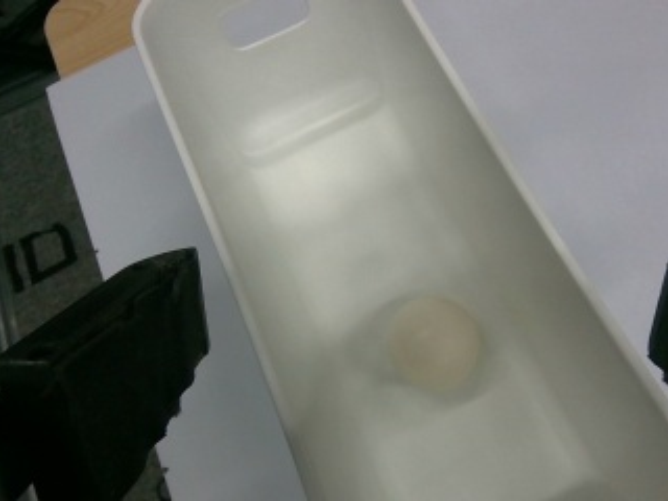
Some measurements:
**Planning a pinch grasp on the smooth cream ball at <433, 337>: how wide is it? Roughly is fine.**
4 cm

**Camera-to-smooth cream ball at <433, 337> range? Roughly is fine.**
22 cm

